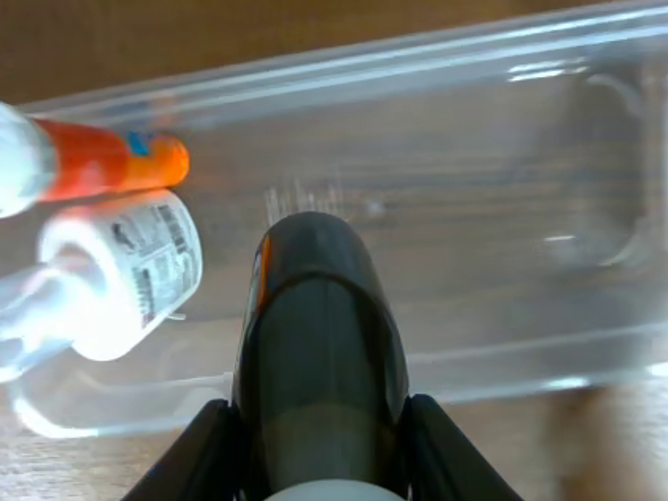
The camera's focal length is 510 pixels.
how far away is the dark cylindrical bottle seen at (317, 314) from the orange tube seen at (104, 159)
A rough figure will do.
~132 mm

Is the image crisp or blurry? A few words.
Somewhat blurry

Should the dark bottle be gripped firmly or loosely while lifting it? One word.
Firmly

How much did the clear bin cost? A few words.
Can't tell from a photo

